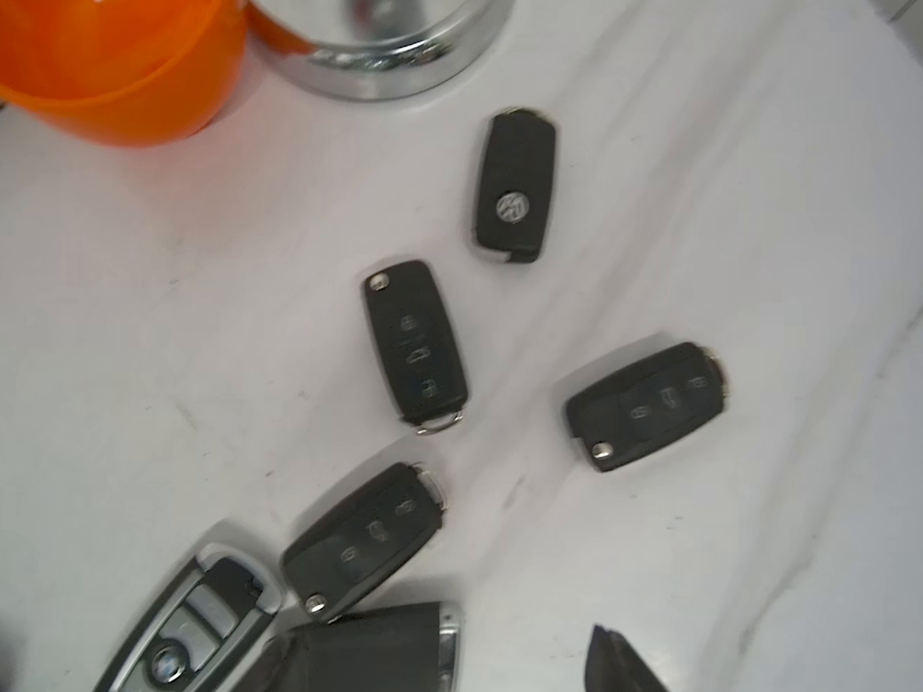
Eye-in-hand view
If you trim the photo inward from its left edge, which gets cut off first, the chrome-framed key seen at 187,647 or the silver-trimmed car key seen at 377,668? The chrome-framed key
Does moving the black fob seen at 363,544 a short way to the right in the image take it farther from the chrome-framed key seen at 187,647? Yes
